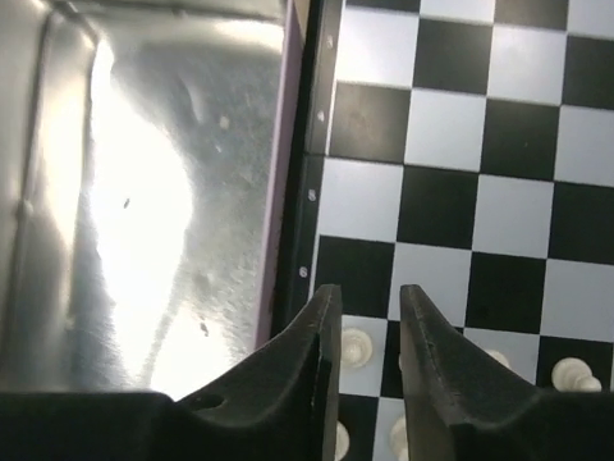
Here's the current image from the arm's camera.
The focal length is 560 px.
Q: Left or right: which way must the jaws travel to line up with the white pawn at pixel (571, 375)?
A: Right.
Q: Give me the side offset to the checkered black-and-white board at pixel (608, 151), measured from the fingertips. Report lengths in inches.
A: 4 in right.
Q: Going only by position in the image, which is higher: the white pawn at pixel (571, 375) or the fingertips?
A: The fingertips.
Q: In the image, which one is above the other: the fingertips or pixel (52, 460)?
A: The fingertips.
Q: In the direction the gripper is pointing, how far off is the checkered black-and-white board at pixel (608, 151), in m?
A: 0.09 m.
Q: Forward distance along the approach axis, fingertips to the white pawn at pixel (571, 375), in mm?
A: 14 mm.
